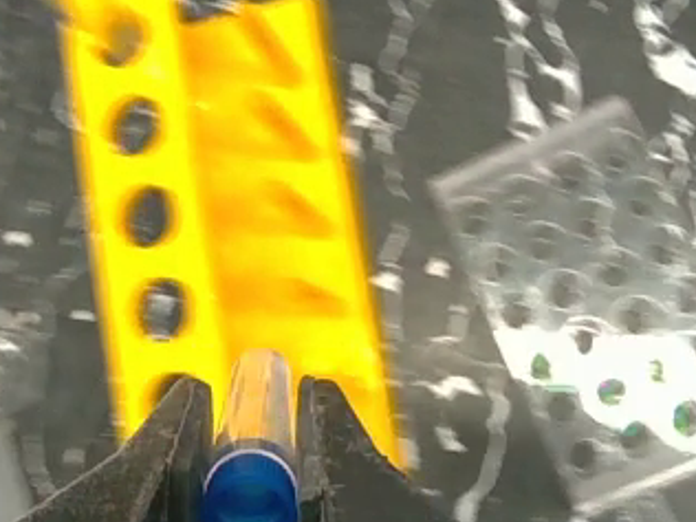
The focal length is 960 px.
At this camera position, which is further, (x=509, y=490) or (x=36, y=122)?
(x=36, y=122)

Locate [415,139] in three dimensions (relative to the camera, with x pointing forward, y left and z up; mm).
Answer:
(395, -27, 49)

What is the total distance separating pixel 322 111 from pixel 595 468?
0.18 metres

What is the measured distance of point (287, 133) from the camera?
388mm

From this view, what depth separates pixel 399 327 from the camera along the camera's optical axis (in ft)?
1.27

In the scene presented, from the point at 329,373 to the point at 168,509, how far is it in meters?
0.28

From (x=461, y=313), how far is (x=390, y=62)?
109mm

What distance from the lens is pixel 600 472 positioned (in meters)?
0.36

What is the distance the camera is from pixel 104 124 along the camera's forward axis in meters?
0.32

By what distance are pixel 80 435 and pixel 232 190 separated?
0.12m

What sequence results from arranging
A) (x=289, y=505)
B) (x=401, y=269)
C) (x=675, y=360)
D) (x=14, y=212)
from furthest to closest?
1. (x=14, y=212)
2. (x=401, y=269)
3. (x=675, y=360)
4. (x=289, y=505)

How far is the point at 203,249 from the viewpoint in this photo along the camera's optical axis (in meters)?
0.31

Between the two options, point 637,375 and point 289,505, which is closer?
point 289,505

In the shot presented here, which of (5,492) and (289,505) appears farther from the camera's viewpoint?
(5,492)

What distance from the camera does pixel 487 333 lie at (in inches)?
14.92

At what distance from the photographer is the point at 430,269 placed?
387 mm

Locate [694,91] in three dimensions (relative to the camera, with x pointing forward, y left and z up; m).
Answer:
(0.376, -0.133, 0.065)

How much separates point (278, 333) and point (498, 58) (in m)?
0.14

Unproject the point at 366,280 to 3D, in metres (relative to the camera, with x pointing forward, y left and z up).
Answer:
(0.385, -0.007, -0.008)

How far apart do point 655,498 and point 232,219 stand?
19.5cm

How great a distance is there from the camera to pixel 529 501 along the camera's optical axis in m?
0.37

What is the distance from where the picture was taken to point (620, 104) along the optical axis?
381 mm

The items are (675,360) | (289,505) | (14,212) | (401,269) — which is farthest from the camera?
(14,212)
